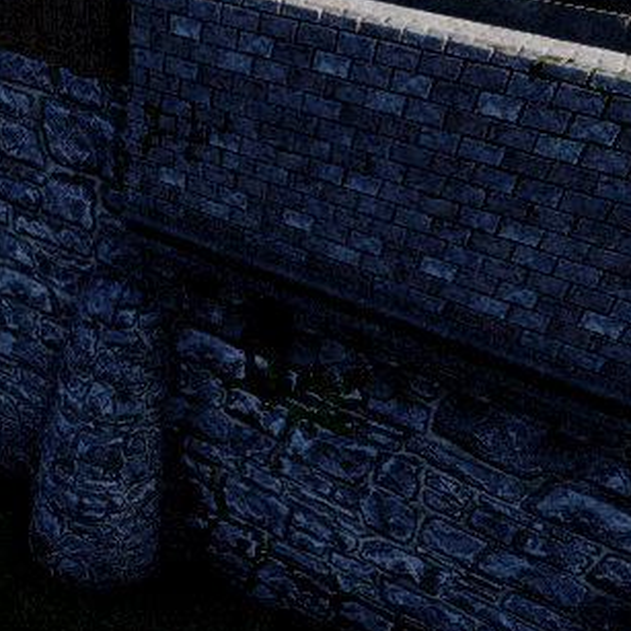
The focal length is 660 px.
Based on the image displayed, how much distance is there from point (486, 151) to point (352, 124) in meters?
1.22

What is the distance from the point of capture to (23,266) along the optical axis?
963 centimetres

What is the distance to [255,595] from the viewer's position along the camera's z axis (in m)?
10.8

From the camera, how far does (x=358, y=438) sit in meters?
8.60

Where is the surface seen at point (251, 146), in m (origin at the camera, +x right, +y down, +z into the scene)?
(-0.70, -1.69, 6.99)

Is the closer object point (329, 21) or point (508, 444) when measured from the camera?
point (329, 21)

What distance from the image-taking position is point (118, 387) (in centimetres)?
893

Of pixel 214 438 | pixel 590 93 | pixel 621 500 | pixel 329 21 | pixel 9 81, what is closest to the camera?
pixel 590 93

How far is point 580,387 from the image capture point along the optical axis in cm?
667

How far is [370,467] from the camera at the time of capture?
8708mm

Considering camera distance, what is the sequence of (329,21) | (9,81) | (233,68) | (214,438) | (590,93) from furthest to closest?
1. (214,438)
2. (9,81)
3. (233,68)
4. (329,21)
5. (590,93)

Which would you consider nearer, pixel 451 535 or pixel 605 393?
pixel 605 393

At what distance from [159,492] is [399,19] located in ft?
23.9

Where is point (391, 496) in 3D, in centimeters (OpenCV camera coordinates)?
(97, 244, 877)

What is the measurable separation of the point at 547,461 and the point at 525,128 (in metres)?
3.55

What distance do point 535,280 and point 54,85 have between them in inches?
237

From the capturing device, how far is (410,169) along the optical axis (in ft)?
21.3

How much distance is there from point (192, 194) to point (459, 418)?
12.9ft

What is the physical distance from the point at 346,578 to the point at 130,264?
5.64 metres

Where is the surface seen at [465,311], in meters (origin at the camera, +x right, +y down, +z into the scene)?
(1.41, 0.01, 6.85)

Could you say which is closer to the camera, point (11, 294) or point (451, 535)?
point (451, 535)

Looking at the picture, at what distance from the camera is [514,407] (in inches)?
300

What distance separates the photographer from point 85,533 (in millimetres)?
9451
